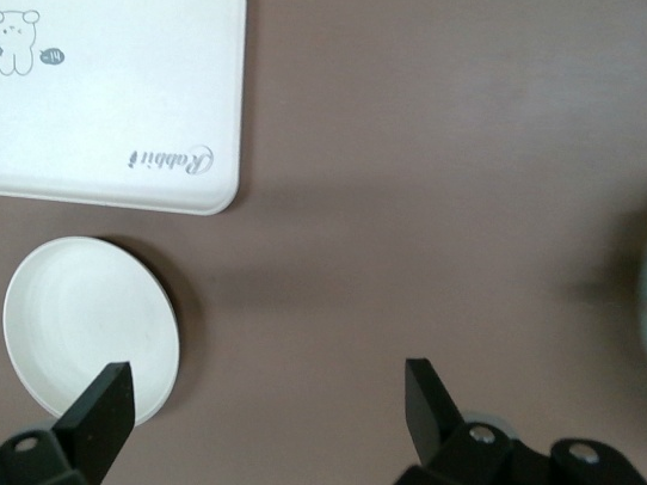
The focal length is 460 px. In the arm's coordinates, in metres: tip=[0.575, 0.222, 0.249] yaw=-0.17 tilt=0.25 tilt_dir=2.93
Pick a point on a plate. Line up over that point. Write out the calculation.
Plate: pixel (86, 306)
Going straight down, the gripper lands at: (354, 239)
Gap right in the image ≈ -0.267 m
Gap up in the image ≈ -0.076 m
Image right, in the arm's axes = (cos(yaw), sin(yaw)) = (cos(-0.17), sin(-0.17)) = (0.986, -0.169)
Image up, in the arm's axes = (-sin(yaw), cos(yaw)) = (0.169, 0.986)
Move = gap right × image right + gap up × image up = -0.267 × (0.986, -0.169) + (-0.076) × (0.169, 0.986) = (-0.276, -0.030) m
Target = tip + move = (0.575, 0.222) + (-0.276, -0.030) = (0.299, 0.192) m
Distance to move = √((-0.276)² + (-0.030)²) = 0.278 m
Lined up already (within 0.02 m)? 0.278 ≥ 0.02, so no
